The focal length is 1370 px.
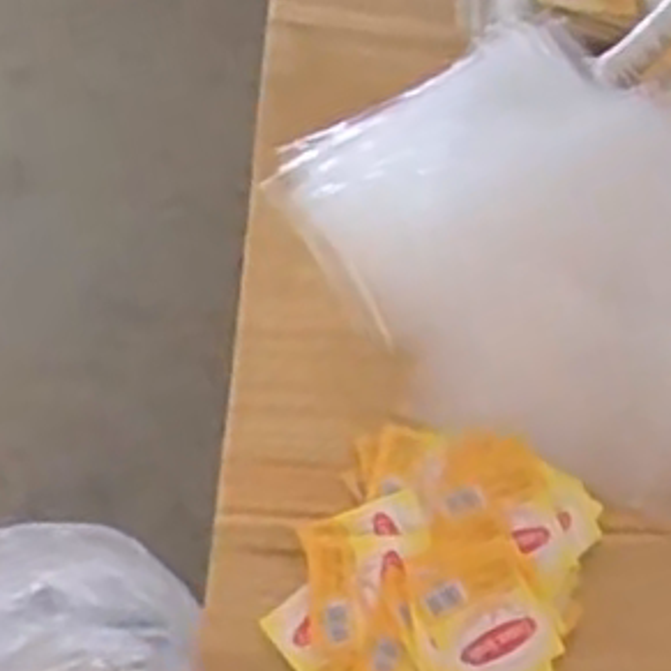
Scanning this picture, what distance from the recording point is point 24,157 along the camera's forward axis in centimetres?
115.2

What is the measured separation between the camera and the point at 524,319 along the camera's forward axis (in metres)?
0.493

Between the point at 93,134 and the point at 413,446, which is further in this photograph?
the point at 93,134

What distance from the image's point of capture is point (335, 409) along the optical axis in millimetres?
497

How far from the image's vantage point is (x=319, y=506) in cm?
47.5

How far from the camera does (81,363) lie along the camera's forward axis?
109.7 centimetres

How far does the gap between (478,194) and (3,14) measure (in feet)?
2.673

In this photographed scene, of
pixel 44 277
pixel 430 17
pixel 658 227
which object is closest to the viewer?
pixel 658 227

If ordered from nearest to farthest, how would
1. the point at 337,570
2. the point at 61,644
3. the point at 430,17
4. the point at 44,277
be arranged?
1. the point at 337,570
2. the point at 430,17
3. the point at 61,644
4. the point at 44,277

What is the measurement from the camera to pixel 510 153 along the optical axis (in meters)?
0.517

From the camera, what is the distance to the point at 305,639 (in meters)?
0.449

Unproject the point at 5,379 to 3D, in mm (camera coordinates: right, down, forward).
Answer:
(-261, 35, 1077)

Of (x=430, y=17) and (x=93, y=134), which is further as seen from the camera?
(x=93, y=134)

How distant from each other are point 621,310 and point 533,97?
93 mm

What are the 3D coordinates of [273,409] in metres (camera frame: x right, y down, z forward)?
(-0.023, 0.027, 0.497)

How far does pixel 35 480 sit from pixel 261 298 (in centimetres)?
57.7

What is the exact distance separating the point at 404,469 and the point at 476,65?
168 millimetres

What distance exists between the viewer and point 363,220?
51.4cm

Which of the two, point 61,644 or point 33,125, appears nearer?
point 61,644

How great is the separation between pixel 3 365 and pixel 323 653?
2.268ft

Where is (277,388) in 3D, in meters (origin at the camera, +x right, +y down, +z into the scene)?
(-0.021, 0.020, 0.502)

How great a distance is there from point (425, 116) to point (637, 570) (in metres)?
0.189

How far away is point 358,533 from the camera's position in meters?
0.467
